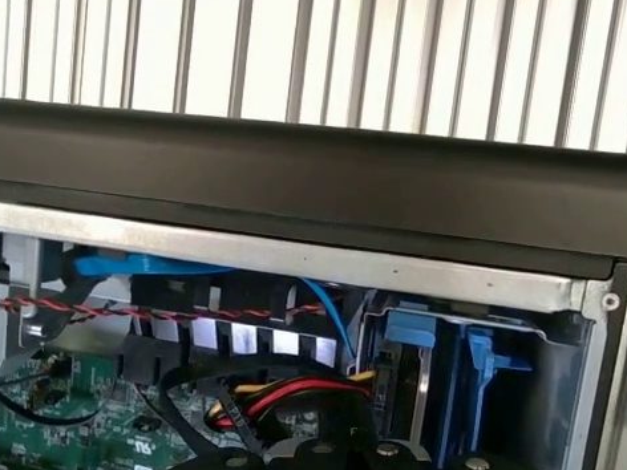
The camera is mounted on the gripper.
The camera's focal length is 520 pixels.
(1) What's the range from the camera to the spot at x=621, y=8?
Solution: It's about 309 mm away.
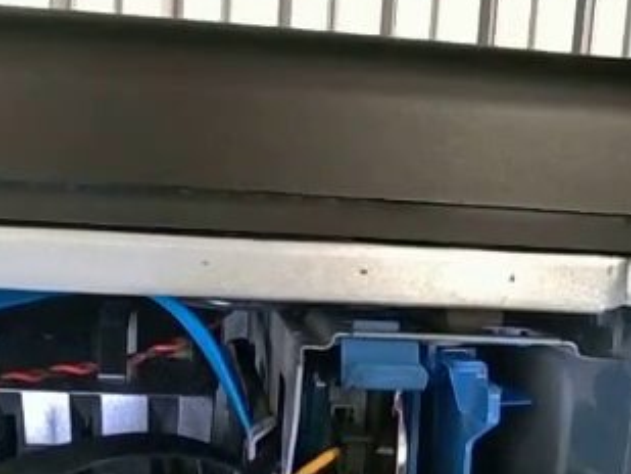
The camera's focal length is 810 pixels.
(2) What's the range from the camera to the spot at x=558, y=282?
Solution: It's about 151 mm away.
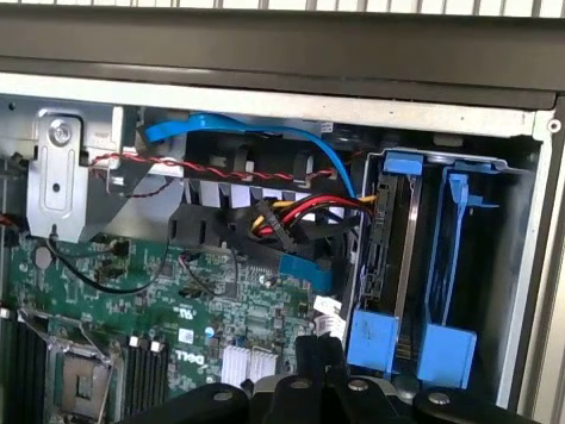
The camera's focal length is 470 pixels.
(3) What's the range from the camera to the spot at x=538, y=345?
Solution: It's about 343 mm away.
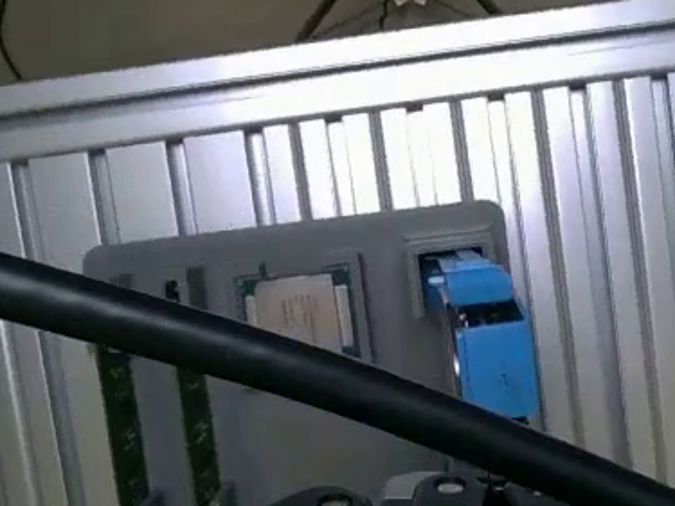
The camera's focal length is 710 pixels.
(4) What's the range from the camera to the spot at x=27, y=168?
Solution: It's about 374 mm away.
